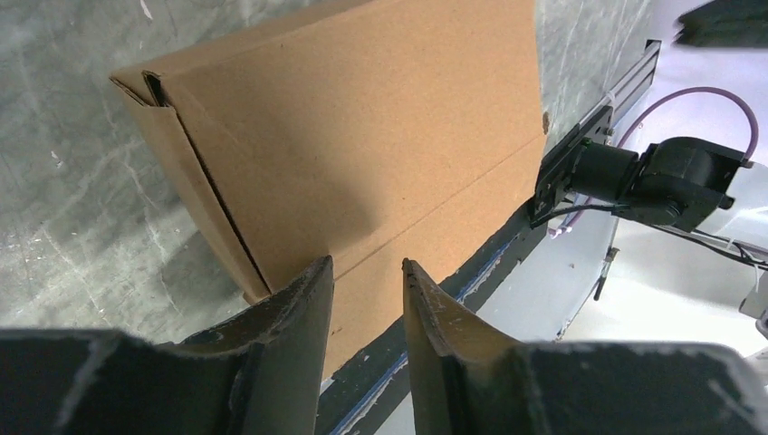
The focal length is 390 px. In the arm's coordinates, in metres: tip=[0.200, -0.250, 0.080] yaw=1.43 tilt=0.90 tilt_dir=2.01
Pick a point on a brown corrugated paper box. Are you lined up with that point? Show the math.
Brown corrugated paper box: pixel (340, 126)
Spot straight below the gripper: (347, 255)
Offset right in the picture ≈ 0.002 m
Offset up in the picture ≈ 0.051 m
Picture right, in the arm's axes = (cos(yaw), sin(yaw)) = (cos(1.43), sin(1.43)) = (0.140, 0.990)
Picture up, in the arm's axes = (-sin(yaw), cos(yaw)) = (-0.990, 0.140)
Move = offset right × picture right + offset up × picture up = 0.002 × (0.140, 0.990) + 0.051 × (-0.990, 0.140) = (-0.050, 0.009) m
Goal = tip + move = (0.200, -0.250) + (-0.050, 0.009) = (0.150, -0.241) m
Length of the move = √((-0.050)² + 0.009²) = 0.051 m
Lined up (within 0.02 m)? 0.051 ≥ 0.02, so no
